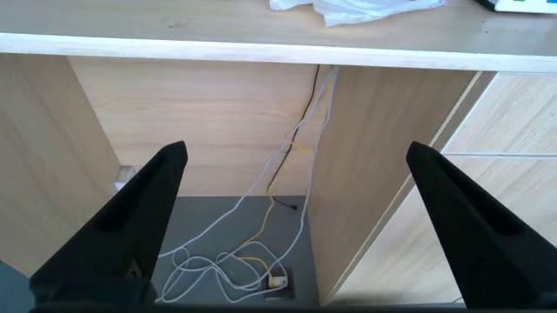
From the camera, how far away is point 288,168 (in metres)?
1.18

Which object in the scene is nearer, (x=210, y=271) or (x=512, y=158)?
(x=512, y=158)

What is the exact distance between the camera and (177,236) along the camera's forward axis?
1.19m

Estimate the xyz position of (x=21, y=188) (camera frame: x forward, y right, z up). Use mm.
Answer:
(651, -576, -54)

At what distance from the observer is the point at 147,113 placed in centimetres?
95.2

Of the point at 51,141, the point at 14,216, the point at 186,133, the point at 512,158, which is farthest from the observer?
the point at 186,133

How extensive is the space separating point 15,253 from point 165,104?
52.7cm

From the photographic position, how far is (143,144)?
105.3 centimetres

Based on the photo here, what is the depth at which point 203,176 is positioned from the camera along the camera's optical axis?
3.955 feet

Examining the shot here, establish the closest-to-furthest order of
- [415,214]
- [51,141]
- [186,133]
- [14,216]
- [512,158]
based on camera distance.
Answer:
[512,158], [415,214], [14,216], [51,141], [186,133]

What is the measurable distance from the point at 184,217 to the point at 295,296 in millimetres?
552

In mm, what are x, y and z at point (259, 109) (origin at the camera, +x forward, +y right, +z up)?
(960, -65, 175)

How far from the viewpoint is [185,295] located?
1063 millimetres

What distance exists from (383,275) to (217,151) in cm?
69.3

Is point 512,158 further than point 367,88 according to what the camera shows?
No

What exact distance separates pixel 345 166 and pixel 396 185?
294mm

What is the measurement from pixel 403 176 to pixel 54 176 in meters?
0.83

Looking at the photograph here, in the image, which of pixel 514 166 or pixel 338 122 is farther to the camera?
pixel 338 122

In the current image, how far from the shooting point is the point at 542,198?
452mm

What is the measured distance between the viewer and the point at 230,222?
4.063ft

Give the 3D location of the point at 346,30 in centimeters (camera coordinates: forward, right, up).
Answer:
(24.4, 5.6, 11.1)

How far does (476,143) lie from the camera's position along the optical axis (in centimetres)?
34.8

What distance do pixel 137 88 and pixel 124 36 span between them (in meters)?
0.76
